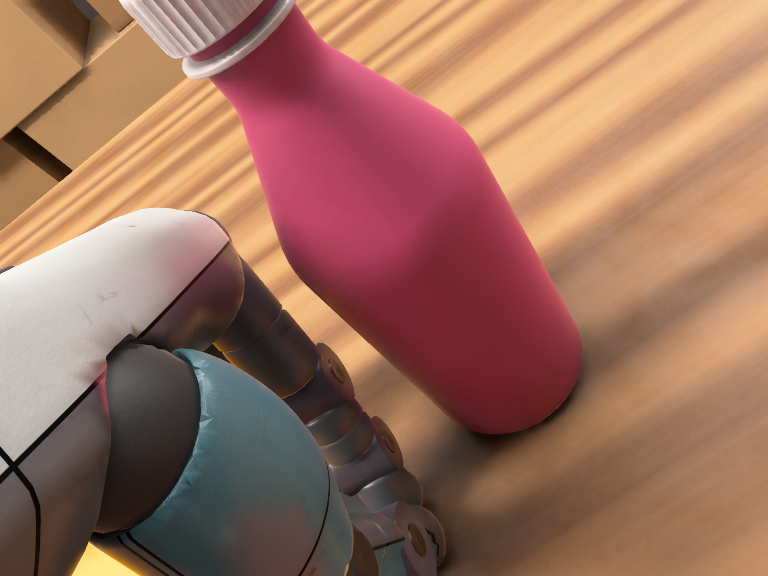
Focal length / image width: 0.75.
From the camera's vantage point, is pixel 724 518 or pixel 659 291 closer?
pixel 724 518

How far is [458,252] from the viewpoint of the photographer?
14.0cm

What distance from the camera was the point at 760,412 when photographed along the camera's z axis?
0.558ft

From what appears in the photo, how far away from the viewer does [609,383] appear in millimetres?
198

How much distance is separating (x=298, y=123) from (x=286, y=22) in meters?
0.019

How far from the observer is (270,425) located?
0.336 feet

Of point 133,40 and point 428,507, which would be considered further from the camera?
point 133,40

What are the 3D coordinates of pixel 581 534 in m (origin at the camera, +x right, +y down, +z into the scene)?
(0.060, 0.075, 0.176)

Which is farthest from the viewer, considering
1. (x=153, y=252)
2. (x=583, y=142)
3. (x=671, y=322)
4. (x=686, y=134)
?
(x=583, y=142)

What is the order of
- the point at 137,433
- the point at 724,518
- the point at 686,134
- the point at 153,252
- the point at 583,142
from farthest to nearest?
the point at 583,142 → the point at 686,134 → the point at 724,518 → the point at 153,252 → the point at 137,433

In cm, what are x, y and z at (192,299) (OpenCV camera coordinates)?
(-3.9, 0.2, 11.9)

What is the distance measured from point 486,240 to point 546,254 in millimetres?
105

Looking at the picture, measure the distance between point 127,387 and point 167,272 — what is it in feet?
0.106

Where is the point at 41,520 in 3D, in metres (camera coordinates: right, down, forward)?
(-0.041, 0.028, 0.070)

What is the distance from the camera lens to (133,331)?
9.7 centimetres

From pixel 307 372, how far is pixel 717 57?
0.227 m

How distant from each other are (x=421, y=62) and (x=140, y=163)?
304 millimetres

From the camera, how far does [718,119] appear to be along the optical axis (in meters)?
0.236

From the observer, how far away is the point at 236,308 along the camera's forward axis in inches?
5.59

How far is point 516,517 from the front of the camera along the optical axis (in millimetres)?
189

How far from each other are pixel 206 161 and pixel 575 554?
15.90 inches

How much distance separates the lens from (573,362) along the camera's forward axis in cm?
19.6

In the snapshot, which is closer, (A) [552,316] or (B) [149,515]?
(B) [149,515]
